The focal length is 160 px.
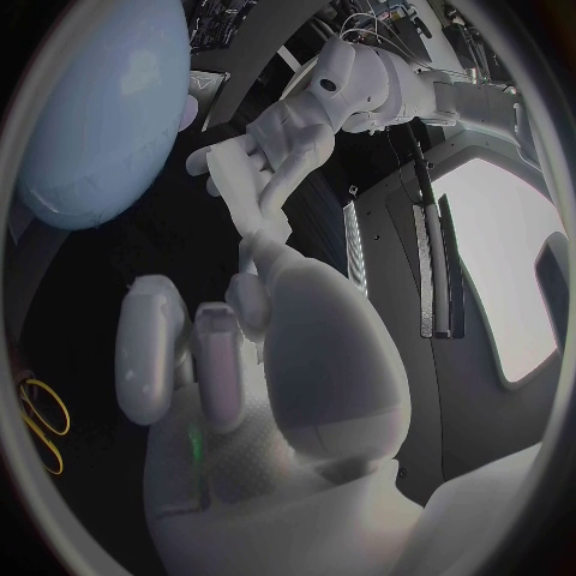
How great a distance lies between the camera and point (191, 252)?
0.618 metres

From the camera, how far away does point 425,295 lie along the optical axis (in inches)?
14.54

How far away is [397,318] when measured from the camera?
49.44 inches

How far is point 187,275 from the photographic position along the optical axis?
59.1 centimetres
